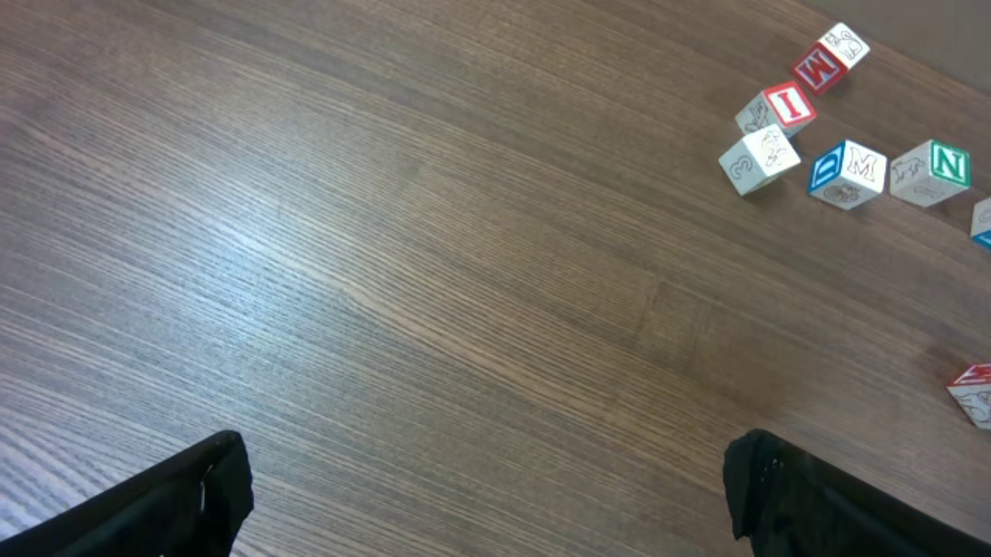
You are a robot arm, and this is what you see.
What vertical correction in the tool frame aligns the tool tip with the top block near (841,48)?
(A) down 2.5 in
(B) up 2.5 in
Answer:
B
Report the distance the pale cube near (762,155) lies ahead of the fingertips along the gripper's heading.
(A) 30.3 in
(B) 9.8 in
(C) 17.2 in
Answer:
B
how far do the fingers have to go forward to get to the top block near (841,48)
(A) 12.6 in
(B) 6.4 in
Answer:
A
